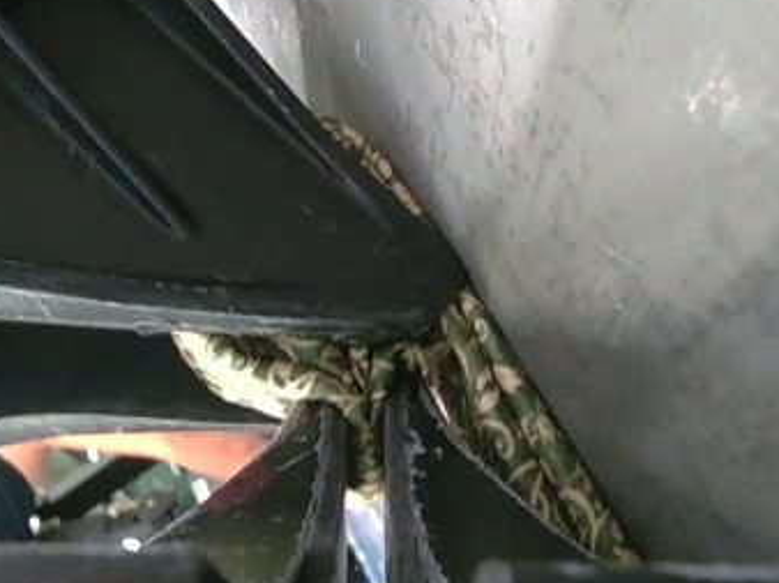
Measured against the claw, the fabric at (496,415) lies right.
